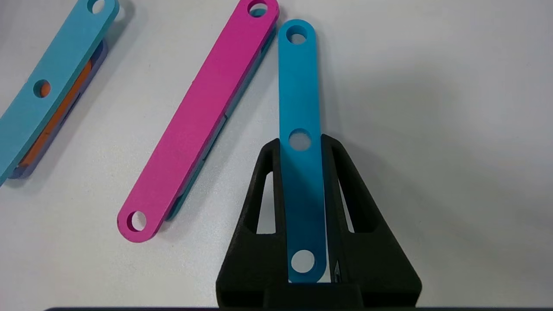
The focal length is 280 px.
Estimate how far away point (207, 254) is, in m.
0.134
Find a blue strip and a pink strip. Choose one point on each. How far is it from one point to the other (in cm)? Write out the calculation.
Blue strip: at (298, 71), depth: about 13.0 cm
Pink strip: at (173, 160), depth: about 13.0 cm
Difference across the image: about 7.1 cm
Depth difference = 13.0 - 13.0 = 0.0 cm
Distance = sqrt(difference across the image^2 + depth difference^2) = sqrt(7.1^2 + 0.0^2) = 7.1 cm
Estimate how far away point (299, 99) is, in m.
0.128
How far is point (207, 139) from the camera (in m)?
0.130
